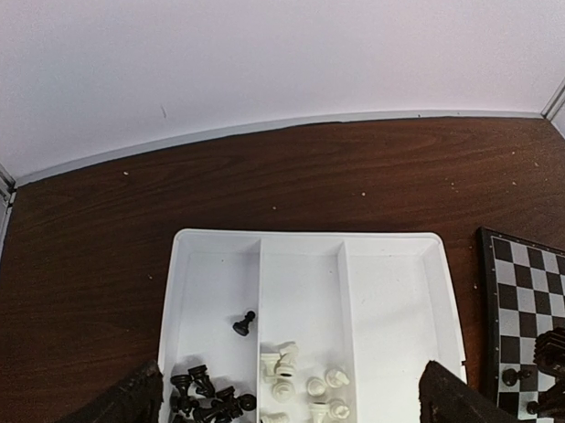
How far does the spot at (x=262, y=254) sit from the spot at (x=441, y=375), in m?
Answer: 0.220 m
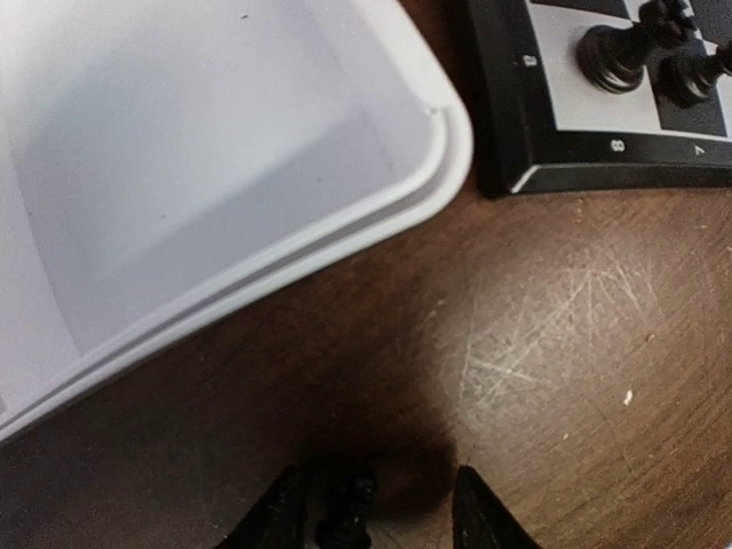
How far does the spot at (x=116, y=452) sit from the spot at (x=71, y=405), in m?
Answer: 0.021 m
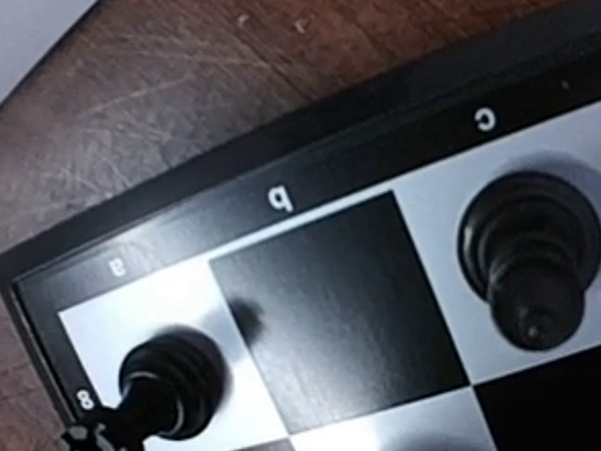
How far does the spot at (x=503, y=74) sit from the spot at (x=105, y=216), in m?
Answer: 0.067 m
